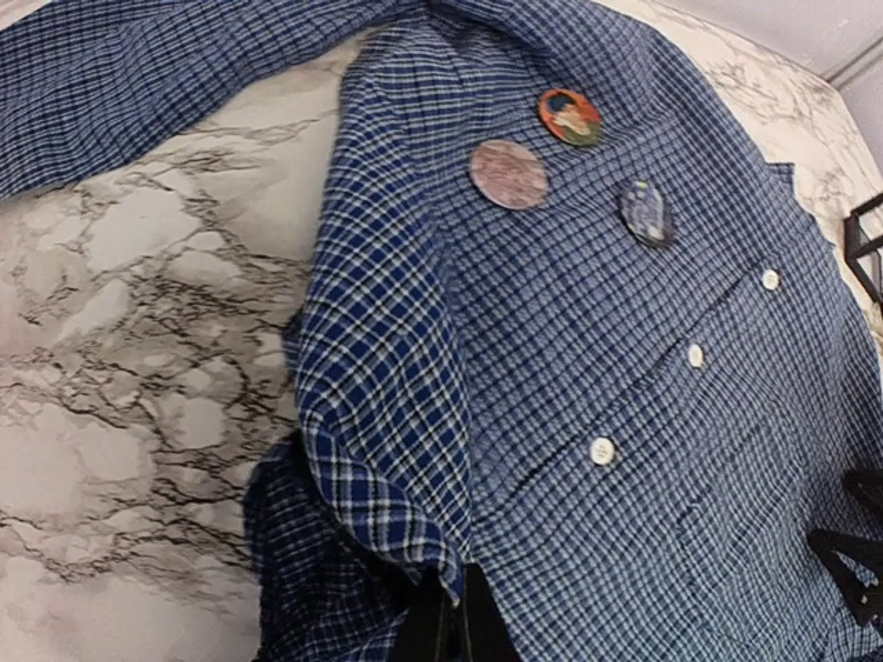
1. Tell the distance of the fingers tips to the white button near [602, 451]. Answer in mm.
Approx. 136 millimeters.
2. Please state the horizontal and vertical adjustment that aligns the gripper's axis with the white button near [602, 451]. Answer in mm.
70 millimeters to the right / 48 millimeters down.
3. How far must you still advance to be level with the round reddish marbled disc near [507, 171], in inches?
Approx. 7.2 inches.
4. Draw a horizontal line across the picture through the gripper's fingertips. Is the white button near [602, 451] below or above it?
Above.
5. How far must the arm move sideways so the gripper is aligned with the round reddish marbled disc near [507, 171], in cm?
2.8 centimeters to the right.
